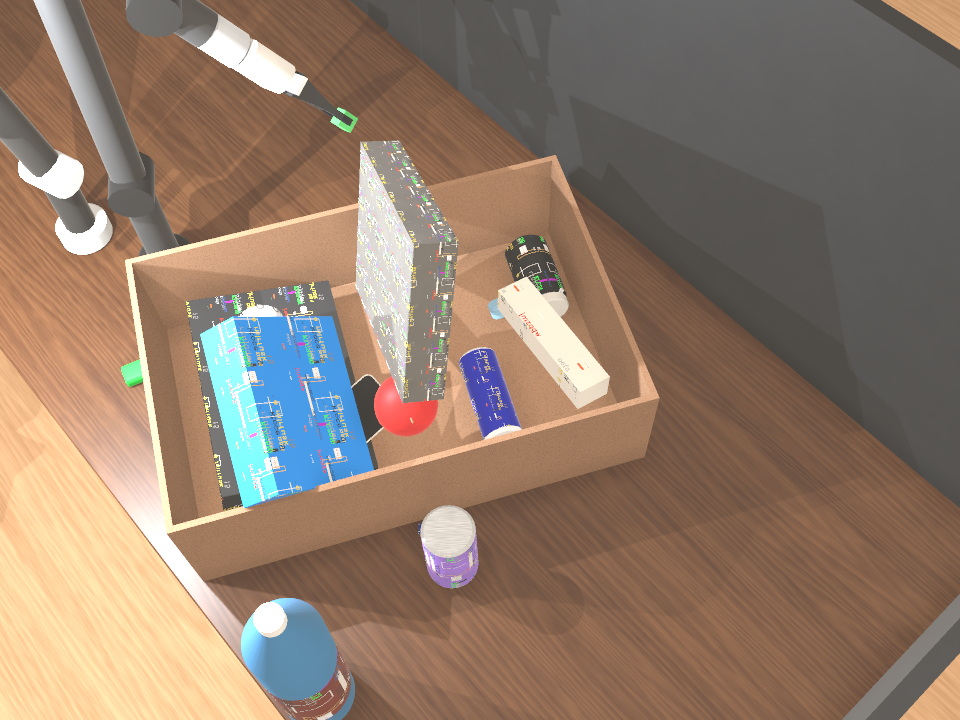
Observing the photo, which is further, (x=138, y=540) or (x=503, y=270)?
(x=138, y=540)

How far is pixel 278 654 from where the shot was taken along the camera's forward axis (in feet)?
3.473

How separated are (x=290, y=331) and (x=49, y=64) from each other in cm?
87.8

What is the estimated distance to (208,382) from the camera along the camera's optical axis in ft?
4.654

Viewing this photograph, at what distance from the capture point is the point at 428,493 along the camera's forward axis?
134.5cm

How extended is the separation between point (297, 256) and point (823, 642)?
2.816ft

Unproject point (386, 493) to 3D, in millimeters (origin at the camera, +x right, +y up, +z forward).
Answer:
(-114, -162, 1309)

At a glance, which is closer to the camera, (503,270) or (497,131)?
(503,270)

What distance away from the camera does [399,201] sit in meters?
1.253

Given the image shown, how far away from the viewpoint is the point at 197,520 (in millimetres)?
1237

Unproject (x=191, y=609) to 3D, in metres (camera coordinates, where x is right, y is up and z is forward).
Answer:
(-0.607, -0.525, 2.261)

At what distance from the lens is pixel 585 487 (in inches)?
56.23

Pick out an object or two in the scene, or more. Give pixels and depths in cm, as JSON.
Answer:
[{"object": "bottle", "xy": [298, 660], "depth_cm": 107.1}, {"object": "jar", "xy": [537, 269], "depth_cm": 152.5}]

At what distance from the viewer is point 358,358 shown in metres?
1.533

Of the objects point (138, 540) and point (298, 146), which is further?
point (138, 540)

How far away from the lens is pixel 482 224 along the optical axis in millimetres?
1569

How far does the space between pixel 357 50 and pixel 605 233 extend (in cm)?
56.3

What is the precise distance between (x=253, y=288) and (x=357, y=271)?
0.166 metres
